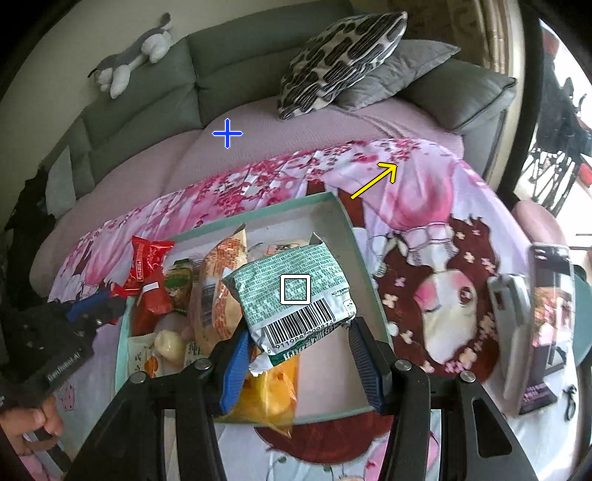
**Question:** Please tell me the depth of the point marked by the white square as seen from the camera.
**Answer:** About 4.5 in.

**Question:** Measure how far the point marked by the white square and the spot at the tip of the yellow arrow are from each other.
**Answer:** About 11.9 in.

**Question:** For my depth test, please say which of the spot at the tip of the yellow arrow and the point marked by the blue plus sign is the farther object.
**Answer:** The point marked by the blue plus sign.

